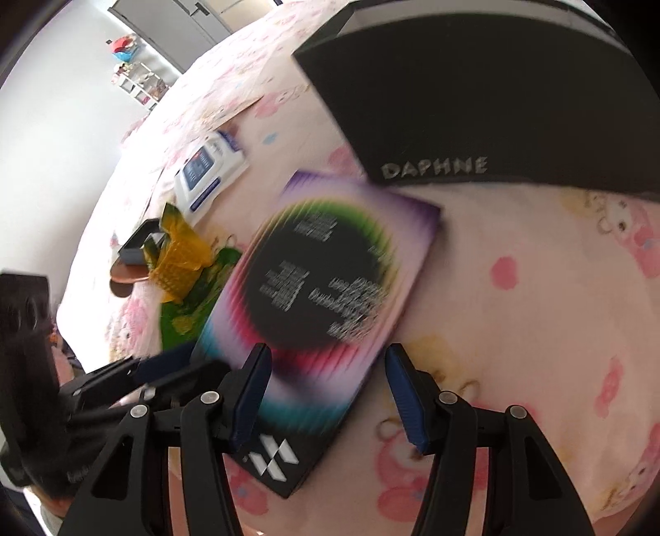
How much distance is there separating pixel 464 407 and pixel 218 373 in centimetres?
11.7

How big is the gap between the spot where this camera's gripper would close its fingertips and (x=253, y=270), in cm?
6.5

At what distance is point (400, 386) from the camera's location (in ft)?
0.295

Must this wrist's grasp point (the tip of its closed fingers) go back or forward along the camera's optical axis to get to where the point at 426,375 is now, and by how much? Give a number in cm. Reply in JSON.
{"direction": "back", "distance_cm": 4.1}

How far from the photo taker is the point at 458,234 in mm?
126

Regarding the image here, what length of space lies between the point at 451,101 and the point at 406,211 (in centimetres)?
6.7

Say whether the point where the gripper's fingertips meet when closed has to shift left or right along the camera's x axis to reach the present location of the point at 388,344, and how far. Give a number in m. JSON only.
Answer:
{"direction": "right", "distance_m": 0.030}

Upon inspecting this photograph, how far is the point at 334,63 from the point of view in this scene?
0.090 meters

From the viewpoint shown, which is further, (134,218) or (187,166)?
(134,218)

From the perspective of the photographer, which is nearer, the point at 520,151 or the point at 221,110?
the point at 520,151

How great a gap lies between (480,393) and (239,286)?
0.143m

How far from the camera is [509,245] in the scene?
110 millimetres

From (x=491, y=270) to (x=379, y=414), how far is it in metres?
0.091

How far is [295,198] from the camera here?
0.154 m

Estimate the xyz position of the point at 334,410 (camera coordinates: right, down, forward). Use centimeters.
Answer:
(0.4, 6.0, 10.8)

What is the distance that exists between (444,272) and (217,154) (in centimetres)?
26.5

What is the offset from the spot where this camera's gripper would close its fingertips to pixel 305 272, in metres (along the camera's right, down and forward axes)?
(-0.012, -0.042, 0.006)

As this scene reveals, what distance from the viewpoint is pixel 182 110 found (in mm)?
475

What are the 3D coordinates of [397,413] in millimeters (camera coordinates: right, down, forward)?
(34, 62, 106)

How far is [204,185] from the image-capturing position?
0.233 meters

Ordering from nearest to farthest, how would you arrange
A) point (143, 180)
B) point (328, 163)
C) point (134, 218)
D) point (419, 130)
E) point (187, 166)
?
point (419, 130) < point (328, 163) < point (187, 166) < point (134, 218) < point (143, 180)

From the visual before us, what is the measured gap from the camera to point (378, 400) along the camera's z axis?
0.112 meters

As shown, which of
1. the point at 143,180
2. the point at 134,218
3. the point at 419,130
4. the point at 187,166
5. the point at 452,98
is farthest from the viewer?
the point at 143,180

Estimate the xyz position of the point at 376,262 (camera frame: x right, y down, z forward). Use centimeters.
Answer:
(2.5, -1.0, 12.5)

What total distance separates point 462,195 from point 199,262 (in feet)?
0.671

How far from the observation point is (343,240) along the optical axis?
13.4cm

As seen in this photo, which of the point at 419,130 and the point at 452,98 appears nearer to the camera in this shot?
the point at 452,98
